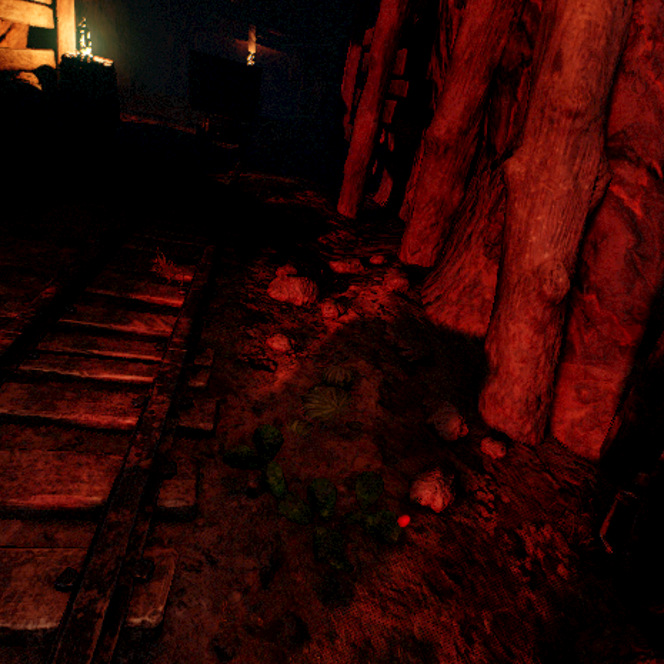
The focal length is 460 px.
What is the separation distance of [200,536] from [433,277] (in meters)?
2.69

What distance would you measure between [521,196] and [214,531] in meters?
2.15

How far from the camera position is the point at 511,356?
7.73ft

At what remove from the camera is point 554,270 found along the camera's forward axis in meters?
2.23

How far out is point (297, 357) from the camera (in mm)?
2645

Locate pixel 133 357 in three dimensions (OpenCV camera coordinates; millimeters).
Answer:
(-996, 129, 2364)

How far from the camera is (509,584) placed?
1.70 metres

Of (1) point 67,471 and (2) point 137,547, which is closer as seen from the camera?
(2) point 137,547

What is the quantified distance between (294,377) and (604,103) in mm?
2147

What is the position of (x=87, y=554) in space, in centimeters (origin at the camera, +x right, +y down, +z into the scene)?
(-72, 66, 140)

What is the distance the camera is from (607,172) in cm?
233

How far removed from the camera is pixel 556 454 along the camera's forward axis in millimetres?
2353

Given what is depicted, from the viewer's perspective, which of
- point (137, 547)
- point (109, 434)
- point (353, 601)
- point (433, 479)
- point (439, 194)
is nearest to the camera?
point (137, 547)

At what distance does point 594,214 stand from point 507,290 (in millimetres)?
664

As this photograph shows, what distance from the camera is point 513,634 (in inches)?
60.6

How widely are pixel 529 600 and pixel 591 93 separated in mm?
2329

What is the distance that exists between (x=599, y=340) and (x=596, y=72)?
134 cm

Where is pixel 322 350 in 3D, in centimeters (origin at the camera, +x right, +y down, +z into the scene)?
(-5, 11, 276)

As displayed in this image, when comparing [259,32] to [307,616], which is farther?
[259,32]

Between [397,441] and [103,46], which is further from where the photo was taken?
[103,46]

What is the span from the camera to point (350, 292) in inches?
139

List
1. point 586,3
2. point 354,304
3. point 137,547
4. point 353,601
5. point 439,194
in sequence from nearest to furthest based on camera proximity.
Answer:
1. point 137,547
2. point 353,601
3. point 586,3
4. point 354,304
5. point 439,194

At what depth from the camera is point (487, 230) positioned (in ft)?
10.3
